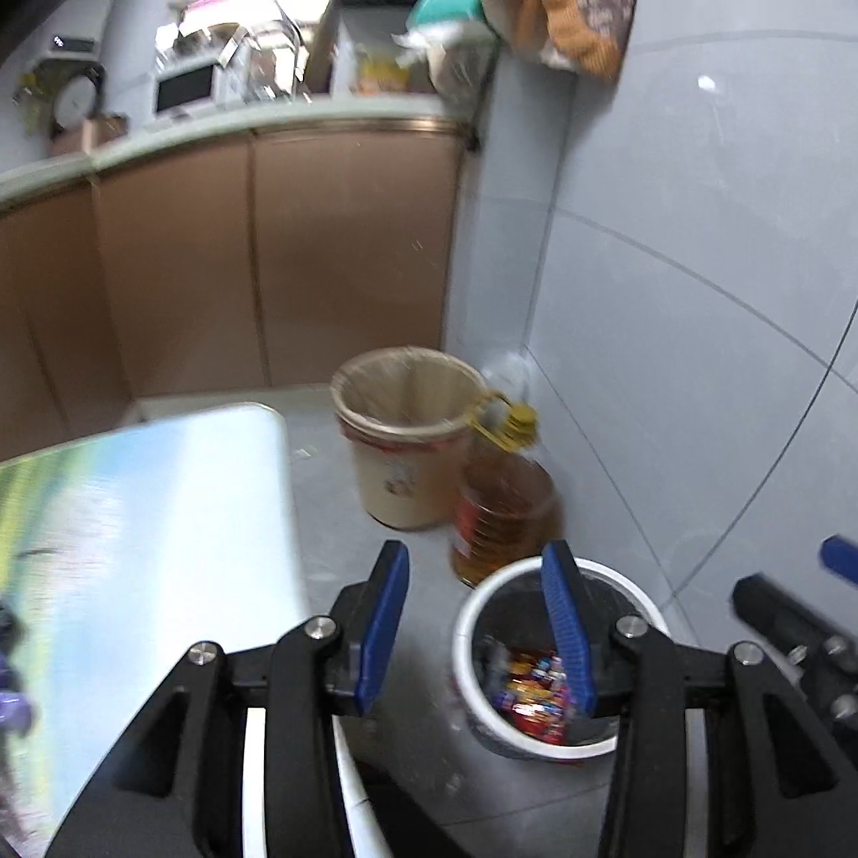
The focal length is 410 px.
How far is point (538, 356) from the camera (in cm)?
78.2
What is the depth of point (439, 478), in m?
0.696
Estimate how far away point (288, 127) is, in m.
0.571
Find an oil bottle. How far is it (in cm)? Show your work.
Position in the image: (505, 505)
Edge pixels: (459, 487), (555, 496)
Size in the image = sqrt((555 - 459)^2 + (496 - 487)^2) = 96 px
Physical size ≈ 15.0 cm
Distance from the camera = focal length * physical size / size in the image = 410 * 15.0 / 96 = 64.1 cm
